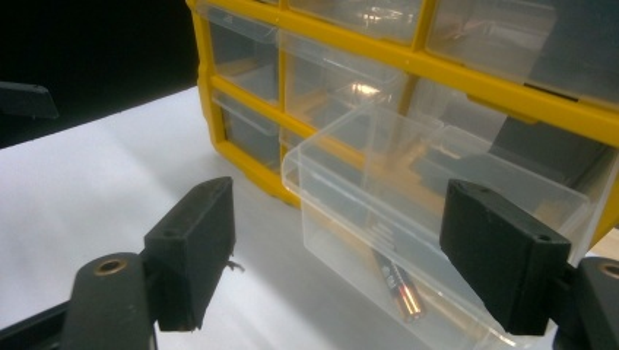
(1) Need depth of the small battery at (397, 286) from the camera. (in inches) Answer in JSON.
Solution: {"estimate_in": 6.1}
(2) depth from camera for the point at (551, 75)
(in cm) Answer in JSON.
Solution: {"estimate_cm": 16.0}
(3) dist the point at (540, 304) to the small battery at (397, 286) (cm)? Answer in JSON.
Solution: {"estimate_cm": 8.9}
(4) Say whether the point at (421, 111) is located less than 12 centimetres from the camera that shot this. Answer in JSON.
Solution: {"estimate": false}
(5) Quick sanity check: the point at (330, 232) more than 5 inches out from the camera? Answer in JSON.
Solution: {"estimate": true}
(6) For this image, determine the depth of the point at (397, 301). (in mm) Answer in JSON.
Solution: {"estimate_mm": 160}
